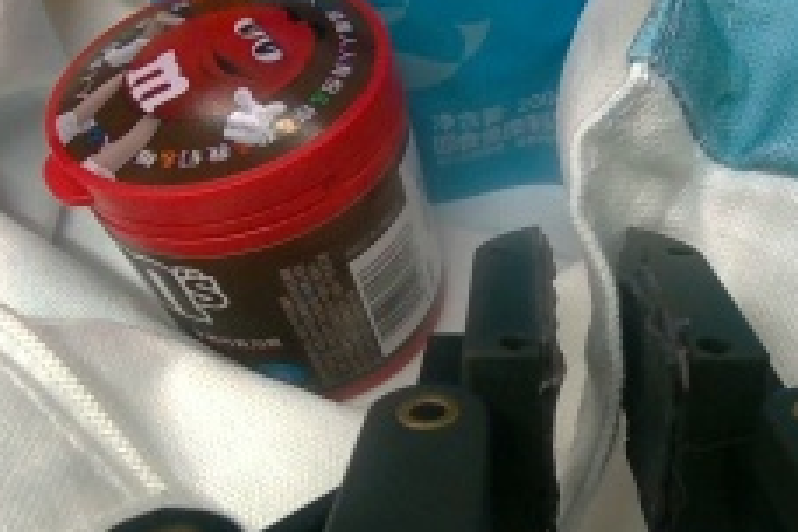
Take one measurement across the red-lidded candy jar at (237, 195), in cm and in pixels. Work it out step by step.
True span ≈ 5.3 cm
Endpoints: (104, 220), (403, 164)
Span in pixels = √((403 - 104)² + (220 - 164)²) = 304 px
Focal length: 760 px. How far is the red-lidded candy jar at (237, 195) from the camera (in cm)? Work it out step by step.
Depth = focal length · true span / span in pixels = 760 · 5.3 / 304 = 13.2 cm
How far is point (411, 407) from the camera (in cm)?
7.4
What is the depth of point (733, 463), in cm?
7.7
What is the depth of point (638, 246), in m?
0.103
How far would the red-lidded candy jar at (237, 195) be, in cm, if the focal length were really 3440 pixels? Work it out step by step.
Depth = focal length · true span / span in pixels = 3440 · 5.3 / 304 = 60.0 cm
